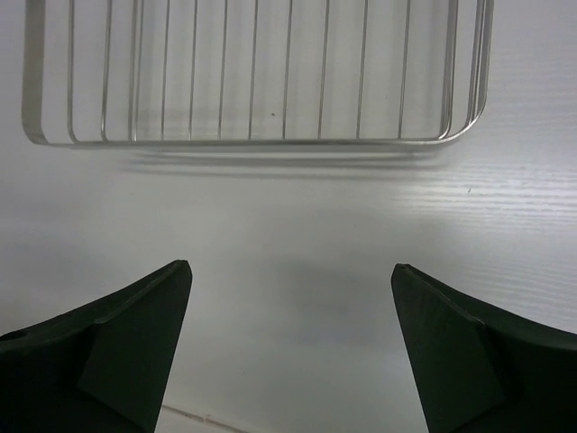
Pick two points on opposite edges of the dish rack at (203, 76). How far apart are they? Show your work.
True size ≈ 33.5 cm
Opposite edges: (23, 76), (488, 76)
Size in the image = 488 - 23 = 465 px
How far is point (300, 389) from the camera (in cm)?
30.4
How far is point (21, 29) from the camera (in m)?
0.420
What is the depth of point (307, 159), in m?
0.300
